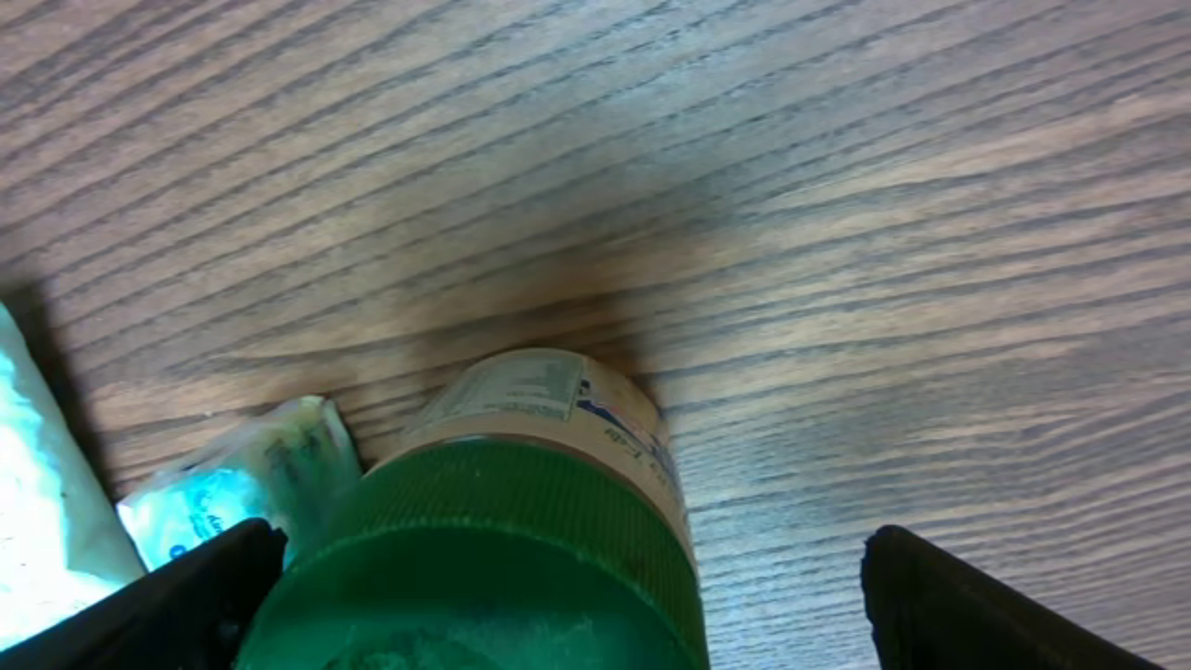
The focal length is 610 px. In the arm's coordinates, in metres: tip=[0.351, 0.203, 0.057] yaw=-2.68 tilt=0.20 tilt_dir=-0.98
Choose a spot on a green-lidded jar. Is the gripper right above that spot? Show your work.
Green-lidded jar: at (503, 557)
Going straight down, the gripper lands at: (589, 553)
Gap right in the image: about -0.009 m
Gap up in the image: about 0.013 m
Image right, in the arm's axes = (cos(yaw), sin(yaw)) = (cos(-2.68), sin(-2.68)) = (-0.895, -0.445)
Image up, in the arm's axes = (-sin(yaw), cos(yaw)) = (0.445, -0.895)
Move = gap right * image right + gap up * image up = -0.009 * (-0.895, -0.445) + 0.013 * (0.445, -0.895) = (0.014, -0.008) m
New position = tip + move = (0.351, 0.203) + (0.014, -0.008) = (0.365, 0.195) m
Length of the move = sqrt(0.014^2 + (-0.008)^2) = 0.016 m
Lined up (within 0.02 m)? 0.016 < 0.02, so yes
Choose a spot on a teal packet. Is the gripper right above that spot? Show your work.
Teal packet: at (274, 471)
Going straight down, the gripper lands at: (589, 553)
Gap right in the image: about -0.067 m
Gap up in the image: about -0.001 m
Image right, in the arm's axes = (cos(yaw), sin(yaw)) = (cos(-2.68), sin(-2.68)) = (-0.895, -0.445)
Image up, in the arm's axes = (-sin(yaw), cos(yaw)) = (0.445, -0.895)
Move = gap right * image right + gap up * image up = -0.067 * (-0.895, -0.445) + (-0.001) * (0.445, -0.895) = (0.060, 0.031) m
New position = tip + move = (0.351, 0.203) + (0.060, 0.031) = (0.411, 0.234) m
Length of the move = sqrt(0.060^2 + 0.031^2) = 0.068 m
Lined up (within 0.02 m)? 0.068 >= 0.02, so no
